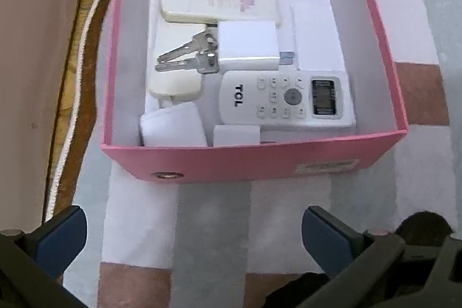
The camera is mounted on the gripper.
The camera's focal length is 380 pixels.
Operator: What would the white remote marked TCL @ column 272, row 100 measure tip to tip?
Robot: 12.4 cm
